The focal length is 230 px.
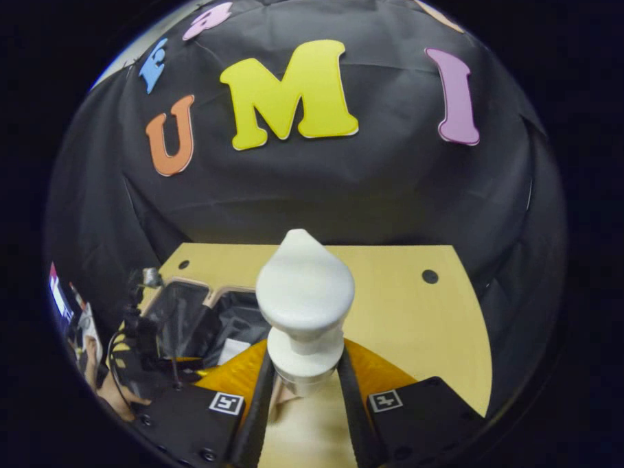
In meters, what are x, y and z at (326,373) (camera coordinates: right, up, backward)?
(0.009, -0.082, -0.097)

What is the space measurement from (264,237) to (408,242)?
49.9cm

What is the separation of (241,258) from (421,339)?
23.91 inches

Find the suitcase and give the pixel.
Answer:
[197,310]

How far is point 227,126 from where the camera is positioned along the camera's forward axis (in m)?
0.572

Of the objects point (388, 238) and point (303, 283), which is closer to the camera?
point (303, 283)

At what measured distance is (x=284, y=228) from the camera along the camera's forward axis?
758 millimetres

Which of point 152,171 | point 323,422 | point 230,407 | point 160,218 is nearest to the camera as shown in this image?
point 230,407

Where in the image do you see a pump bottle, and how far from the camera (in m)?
[304, 300], 0.073 m

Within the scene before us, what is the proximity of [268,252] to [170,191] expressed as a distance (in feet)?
1.594

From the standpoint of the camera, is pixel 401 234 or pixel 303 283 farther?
pixel 401 234

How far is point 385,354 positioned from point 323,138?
0.596 meters

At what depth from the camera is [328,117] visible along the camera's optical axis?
20.22 inches

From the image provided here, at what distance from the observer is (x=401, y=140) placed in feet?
1.636

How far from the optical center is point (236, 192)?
70.2cm

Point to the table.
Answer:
(414, 321)

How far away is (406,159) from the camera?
53.0 centimetres

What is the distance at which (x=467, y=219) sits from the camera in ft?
1.917

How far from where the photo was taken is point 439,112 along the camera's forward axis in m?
0.419

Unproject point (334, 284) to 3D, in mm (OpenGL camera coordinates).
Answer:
(8, -20, -78)
